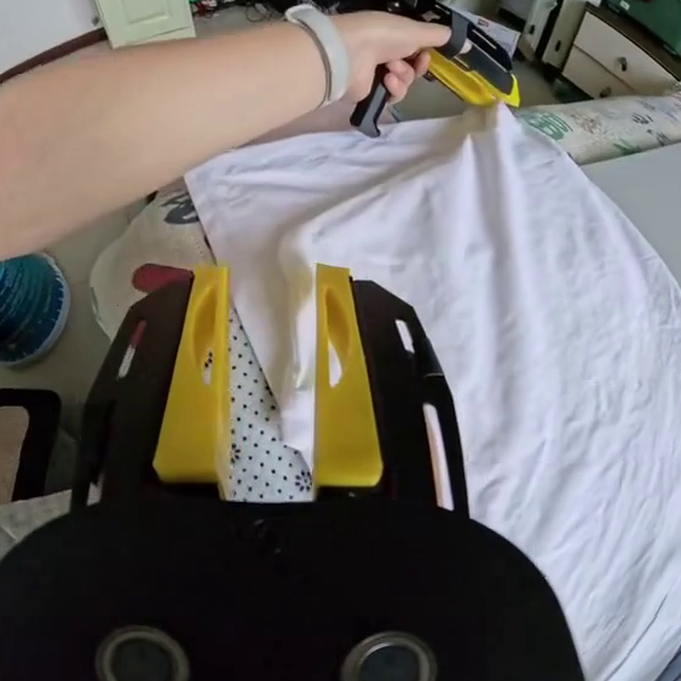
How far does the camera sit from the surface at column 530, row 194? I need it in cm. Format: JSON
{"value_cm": 27.3}
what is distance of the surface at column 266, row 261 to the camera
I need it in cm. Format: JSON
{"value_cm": 23.2}
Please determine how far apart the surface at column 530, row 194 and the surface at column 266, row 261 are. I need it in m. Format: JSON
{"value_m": 0.245}
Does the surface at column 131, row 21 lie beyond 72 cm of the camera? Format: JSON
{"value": true}
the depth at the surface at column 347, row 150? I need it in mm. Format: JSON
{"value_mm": 285}
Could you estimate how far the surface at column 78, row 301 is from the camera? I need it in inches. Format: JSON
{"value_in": 31.8}
